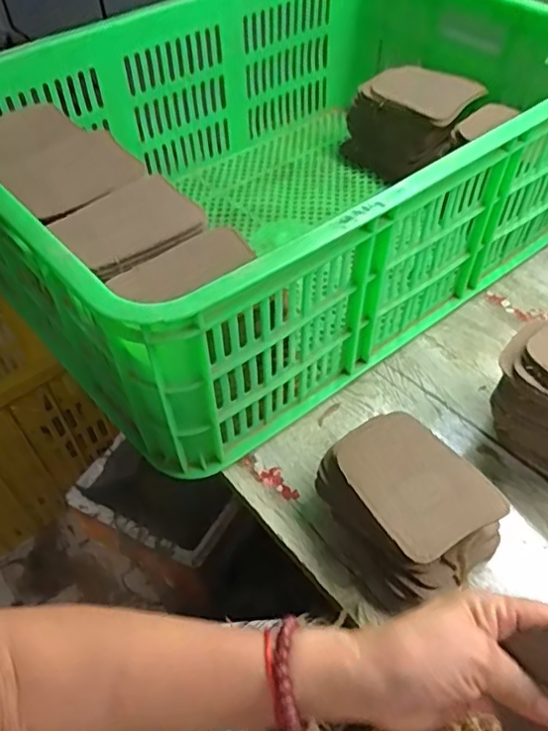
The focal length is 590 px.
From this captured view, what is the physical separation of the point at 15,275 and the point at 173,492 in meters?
0.52

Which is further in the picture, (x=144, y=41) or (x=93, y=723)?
(x=144, y=41)

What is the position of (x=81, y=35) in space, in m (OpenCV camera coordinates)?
(-0.205, -0.344, 0.688)

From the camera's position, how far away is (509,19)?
0.74m

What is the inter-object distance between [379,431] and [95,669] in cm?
28.1

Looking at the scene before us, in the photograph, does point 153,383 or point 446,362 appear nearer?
point 153,383

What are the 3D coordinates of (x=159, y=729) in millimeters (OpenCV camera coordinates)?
(-62, 196, 293)

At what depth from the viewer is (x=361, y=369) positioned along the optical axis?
1.952 ft

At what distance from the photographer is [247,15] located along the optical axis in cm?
81.7

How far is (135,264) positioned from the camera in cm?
47.9

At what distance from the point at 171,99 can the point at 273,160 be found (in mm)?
164

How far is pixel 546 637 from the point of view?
0.29 m

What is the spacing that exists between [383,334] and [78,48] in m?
0.45

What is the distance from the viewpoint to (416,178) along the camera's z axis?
46.9 cm

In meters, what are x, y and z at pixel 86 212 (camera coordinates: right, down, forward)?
(-0.159, -0.125, 0.525)

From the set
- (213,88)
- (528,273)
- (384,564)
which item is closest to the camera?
(384,564)

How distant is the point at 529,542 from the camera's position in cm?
47.1

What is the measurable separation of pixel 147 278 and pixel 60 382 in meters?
0.57

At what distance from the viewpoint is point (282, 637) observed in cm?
29.6

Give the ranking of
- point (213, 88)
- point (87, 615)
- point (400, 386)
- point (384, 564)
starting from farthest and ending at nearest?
1. point (213, 88)
2. point (400, 386)
3. point (384, 564)
4. point (87, 615)

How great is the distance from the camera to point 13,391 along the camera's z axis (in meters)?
0.84

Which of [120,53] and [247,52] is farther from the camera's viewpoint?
[247,52]

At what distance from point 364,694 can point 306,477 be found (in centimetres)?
25.1
